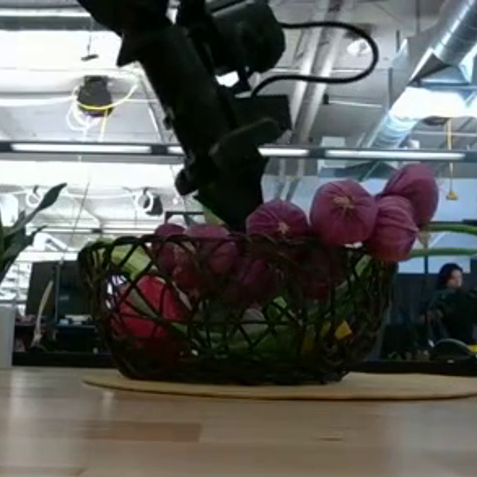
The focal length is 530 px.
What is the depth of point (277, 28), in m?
0.502
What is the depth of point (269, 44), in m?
0.507
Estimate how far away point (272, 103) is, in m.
0.500
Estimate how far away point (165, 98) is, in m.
0.490
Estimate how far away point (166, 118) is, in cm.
50.2
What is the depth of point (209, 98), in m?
0.480
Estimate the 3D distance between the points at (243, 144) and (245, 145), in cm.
0.2
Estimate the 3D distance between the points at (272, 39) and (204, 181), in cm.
14.8
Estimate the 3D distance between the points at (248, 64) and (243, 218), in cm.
15.4
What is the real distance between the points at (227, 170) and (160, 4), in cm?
16.0
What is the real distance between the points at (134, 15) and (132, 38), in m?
0.026
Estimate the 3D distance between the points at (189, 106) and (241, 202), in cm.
9.7
